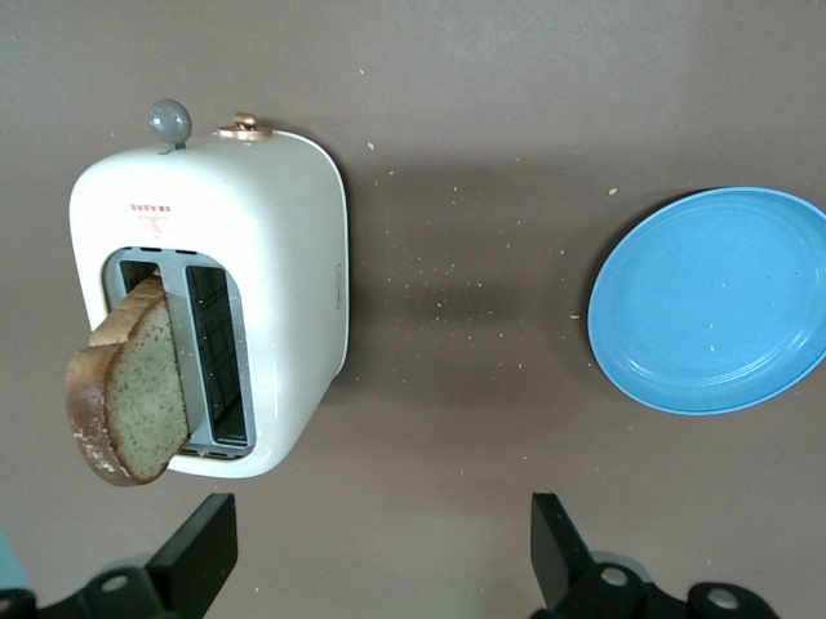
Where does the toaster at (234,212) sit relative to the end effector, in its frame, along all three axes, in cm? A rough figure will do. Answer in a sentence. The gripper-frame move from the fingertips to the toaster at (234,212) is 9cm left, 11cm up and 12cm forward.
What is the separation between the fingertips and the bread slice at (124,393), in cm? A rough figure will do. Answer in a sentence. The distance from the fingertips to the bread slice at (124,393) is 18cm.
